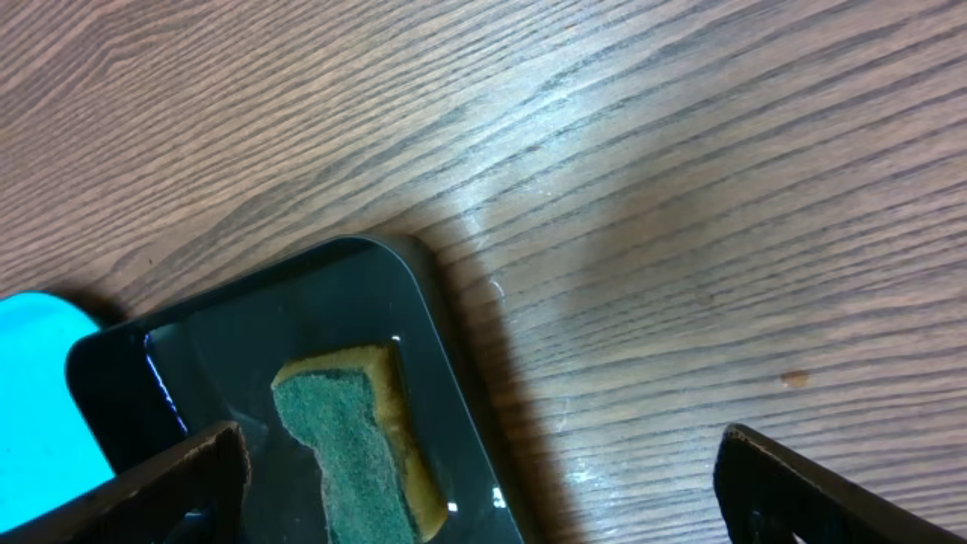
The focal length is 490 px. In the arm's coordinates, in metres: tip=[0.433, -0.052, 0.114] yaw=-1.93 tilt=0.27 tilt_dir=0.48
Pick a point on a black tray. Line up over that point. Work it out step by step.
Black tray: pixel (169, 372)
Where the gripper would land: (536, 283)
Error right in the picture ≈ -0.193 m
Error up in the picture ≈ -0.062 m
Picture right, in the arm's axes = (cos(yaw), sin(yaw)) = (cos(-1.93), sin(-1.93)) = (-0.352, -0.936)
Picture up, in the arm's axes = (-sin(yaw), cos(yaw)) = (0.936, -0.352)
Move = error right · picture right + error up · picture up = -0.193 · (-0.352, -0.936) + (-0.062) · (0.936, -0.352) = (0.010, 0.202) m
New position = tip + move = (0.433, -0.052) + (0.010, 0.202) = (0.443, 0.150) m
Distance to move = √(0.010² + 0.202²) = 0.202 m
Lined up before moving (within 0.02 m)? 0.202 ≥ 0.02, so no
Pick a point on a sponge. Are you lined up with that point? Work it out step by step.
Sponge: pixel (337, 390)
Where the gripper would land: (536, 283)
Error right in the picture ≈ -0.080 m
Error up in the picture ≈ -0.044 m
Picture right, in the arm's axes = (cos(yaw), sin(yaw)) = (cos(-1.93), sin(-1.93)) = (-0.352, -0.936)
Picture up, in the arm's axes = (-sin(yaw), cos(yaw)) = (0.936, -0.352)
Move = error right · picture right + error up · picture up = -0.080 · (-0.352, -0.936) + (-0.044) · (0.936, -0.352) = (-0.013, 0.090) m
New position = tip + move = (0.433, -0.052) + (-0.013, 0.090) = (0.420, 0.038) m
Distance to move = √((-0.013)² + 0.090²) = 0.091 m
Lined up (within 0.02 m)? 0.091 ≥ 0.02, so no
